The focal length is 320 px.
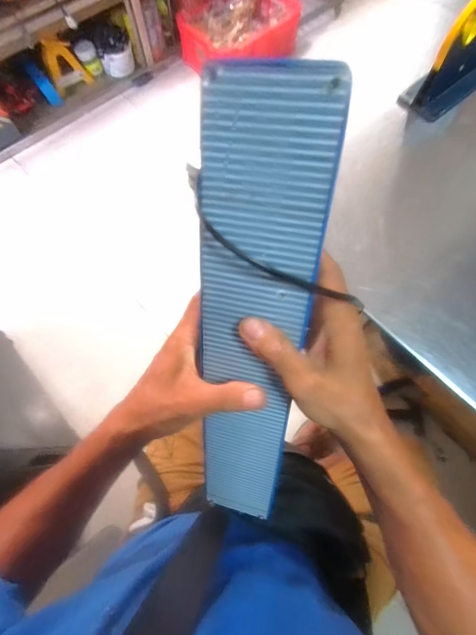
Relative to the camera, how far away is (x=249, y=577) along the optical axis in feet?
1.016

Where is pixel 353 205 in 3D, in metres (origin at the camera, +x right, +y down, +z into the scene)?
(0.167, -0.162, 0.467)

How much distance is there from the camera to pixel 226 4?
146.3 cm

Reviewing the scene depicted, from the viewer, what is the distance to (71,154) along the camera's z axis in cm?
145.7

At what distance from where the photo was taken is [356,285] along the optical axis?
1.404ft

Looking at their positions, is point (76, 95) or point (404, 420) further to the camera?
point (76, 95)

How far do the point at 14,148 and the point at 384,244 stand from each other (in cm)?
159.9

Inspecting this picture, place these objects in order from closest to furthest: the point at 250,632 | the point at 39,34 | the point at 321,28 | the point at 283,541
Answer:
the point at 250,632
the point at 283,541
the point at 39,34
the point at 321,28

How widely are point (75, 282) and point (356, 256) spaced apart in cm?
168.9

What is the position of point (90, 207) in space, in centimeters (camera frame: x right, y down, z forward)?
(-74.1, -55.1, 162.1)

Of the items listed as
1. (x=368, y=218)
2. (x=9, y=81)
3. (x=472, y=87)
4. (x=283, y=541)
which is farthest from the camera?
(x=9, y=81)

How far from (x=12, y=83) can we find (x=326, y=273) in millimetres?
1650

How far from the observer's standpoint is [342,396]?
0.221 meters

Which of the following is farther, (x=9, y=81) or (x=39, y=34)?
(x=9, y=81)

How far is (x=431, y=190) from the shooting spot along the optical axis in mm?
465

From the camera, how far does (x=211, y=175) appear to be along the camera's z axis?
0.181 metres

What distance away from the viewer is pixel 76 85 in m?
1.421

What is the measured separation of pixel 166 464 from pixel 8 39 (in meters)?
1.447

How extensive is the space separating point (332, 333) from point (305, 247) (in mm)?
72

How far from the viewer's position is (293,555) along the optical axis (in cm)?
39.4

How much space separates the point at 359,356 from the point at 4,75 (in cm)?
169.9

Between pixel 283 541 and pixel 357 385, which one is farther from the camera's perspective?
pixel 283 541

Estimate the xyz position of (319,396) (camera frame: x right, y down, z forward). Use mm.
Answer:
(55, 54, 218)
